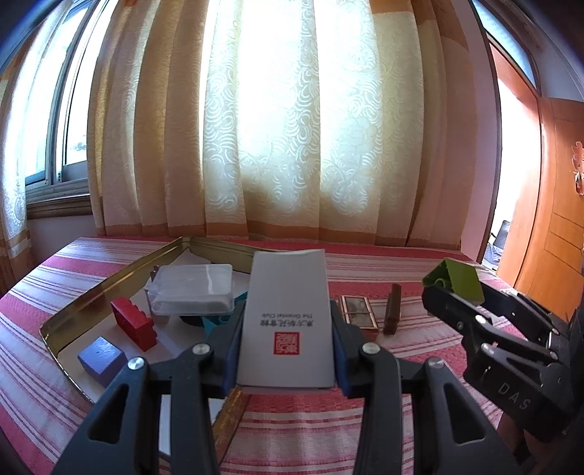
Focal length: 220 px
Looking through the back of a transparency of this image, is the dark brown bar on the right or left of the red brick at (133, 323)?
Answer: Left
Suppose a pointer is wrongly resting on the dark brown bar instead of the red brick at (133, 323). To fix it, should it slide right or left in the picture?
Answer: Left
